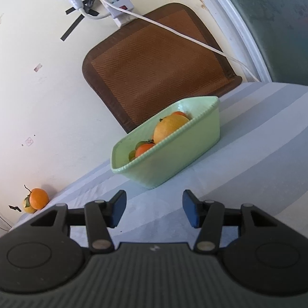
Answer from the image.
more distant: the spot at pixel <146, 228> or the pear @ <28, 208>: The pear @ <28, 208>
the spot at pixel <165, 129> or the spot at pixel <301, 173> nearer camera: The spot at pixel <301, 173>
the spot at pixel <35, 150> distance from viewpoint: 53 cm
